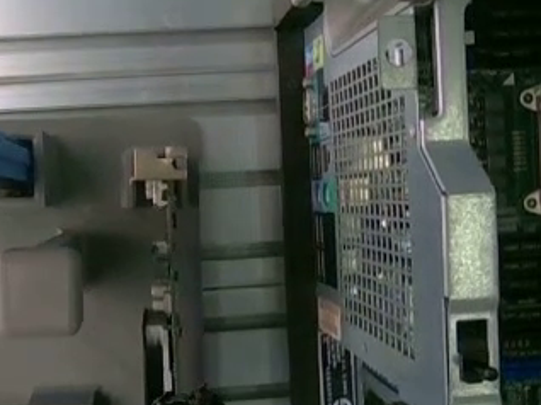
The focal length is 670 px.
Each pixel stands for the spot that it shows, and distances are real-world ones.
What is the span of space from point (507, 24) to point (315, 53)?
0.110m

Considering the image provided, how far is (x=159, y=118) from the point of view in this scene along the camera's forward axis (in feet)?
1.189

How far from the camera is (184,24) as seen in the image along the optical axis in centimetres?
36.8

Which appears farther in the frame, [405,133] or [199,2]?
[199,2]

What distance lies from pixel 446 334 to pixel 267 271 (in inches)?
6.68

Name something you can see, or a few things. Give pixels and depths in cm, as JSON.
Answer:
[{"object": "gpu", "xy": [159, 315], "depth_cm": 29.6}, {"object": "computer case", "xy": [376, 145], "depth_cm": 26.9}, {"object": "grey holder tray", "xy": [36, 290], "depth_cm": 21.4}]

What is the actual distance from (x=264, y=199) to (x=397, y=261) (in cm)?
13.3

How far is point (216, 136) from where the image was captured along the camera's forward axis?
0.371 metres

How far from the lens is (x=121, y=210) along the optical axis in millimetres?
357

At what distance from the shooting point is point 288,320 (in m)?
0.365

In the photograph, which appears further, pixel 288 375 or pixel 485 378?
pixel 288 375

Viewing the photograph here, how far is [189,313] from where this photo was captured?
36.8 centimetres

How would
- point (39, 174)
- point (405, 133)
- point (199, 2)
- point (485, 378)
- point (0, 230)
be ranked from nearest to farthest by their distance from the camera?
point (485, 378)
point (405, 133)
point (39, 174)
point (0, 230)
point (199, 2)

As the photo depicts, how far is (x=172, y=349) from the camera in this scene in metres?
0.286

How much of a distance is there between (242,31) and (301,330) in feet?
0.545

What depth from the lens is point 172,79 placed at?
0.367 metres

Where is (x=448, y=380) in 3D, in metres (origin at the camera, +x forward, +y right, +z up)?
(0.217, 0.054, -0.055)

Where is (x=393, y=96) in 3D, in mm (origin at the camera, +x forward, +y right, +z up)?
(248, 43, 38)
